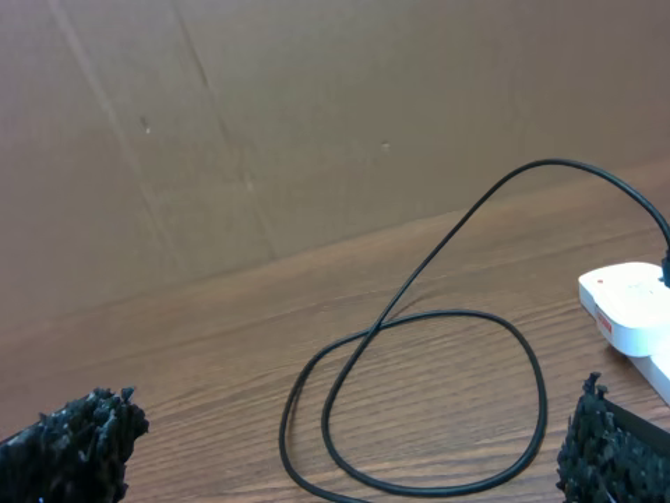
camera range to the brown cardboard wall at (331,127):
58.2 centimeters
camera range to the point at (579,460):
9.0 centimeters
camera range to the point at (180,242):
66.6 centimeters
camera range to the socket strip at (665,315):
26.3 centimeters
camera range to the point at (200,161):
61.3 centimeters
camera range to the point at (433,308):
43.6 centimeters
